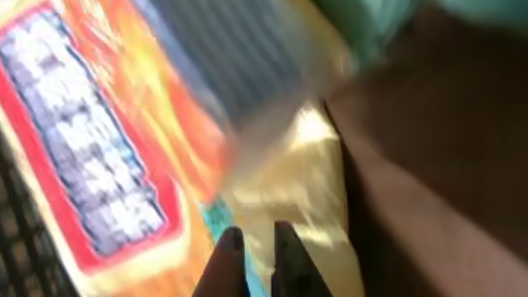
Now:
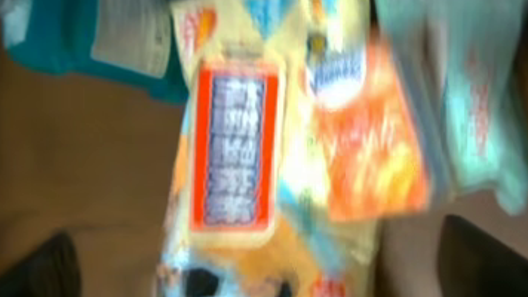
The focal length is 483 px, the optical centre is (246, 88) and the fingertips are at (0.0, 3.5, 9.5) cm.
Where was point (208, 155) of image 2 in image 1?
[51, 159]
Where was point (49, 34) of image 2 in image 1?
out of view
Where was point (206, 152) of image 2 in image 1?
[46, 156]
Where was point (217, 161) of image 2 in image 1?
[68, 160]
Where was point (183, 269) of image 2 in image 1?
out of view
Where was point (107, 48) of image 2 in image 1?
out of view
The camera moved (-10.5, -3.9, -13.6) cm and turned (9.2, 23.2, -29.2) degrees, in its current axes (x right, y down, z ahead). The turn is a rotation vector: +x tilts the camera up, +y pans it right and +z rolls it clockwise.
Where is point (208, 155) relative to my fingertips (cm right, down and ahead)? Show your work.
Same point in image 1: (51, 159)
Lens distortion: small
Corrected for the turn = (51, 159) rotated by (-9.2, -23.2, 29.2) degrees = (-279, 70)
Disparity in x = -279 - 208 = -487 px
Pixels from centre = -279 - 246 = -525 px
Depth = (focal length * move right - pixels from centre * move ahead) / disparity = (483 * (-10.5) - (-525) * (-13.6)) / (-487) = (-5071.5 - 7140) / (-487) = -12211.5 / (-487) = 25.1 cm
Right of the camera = (x - centre x) * depth / focal length = (208 - 246) * 25.1 / 483 = -2.0 cm
Down from the camera = (y - centre y) * depth / focal length = (155 - 88) * 25.1 / 483 = 3.5 cm
From the fingertips = (right, down, depth) - fingertips = (-2.0, 3.5, 25.1) - (0.0, 3.5, 9.5) = (-2.0, 0.0, 15.6) cm
Between the fingers? no
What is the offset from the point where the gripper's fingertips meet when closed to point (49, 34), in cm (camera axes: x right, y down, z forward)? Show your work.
Same point in image 1: out of view, so can't triangulate
Depth ≈ 24.1 cm
Right of the camera = (x - centre x) * depth / focal length = (49 - 246) * 24.1 / 483 = -9.8 cm
Down from the camera = (y - centre y) * depth / focal length = (34 - 88) * 24.1 / 483 = -2.7 cm
From the fingertips = (right, down, depth) - fingertips = (-9.8, -2.7, 24.1) - (0.0, 3.5, 9.5) = (-9.8, -6.2, 14.6) cm
Between the fingers? no
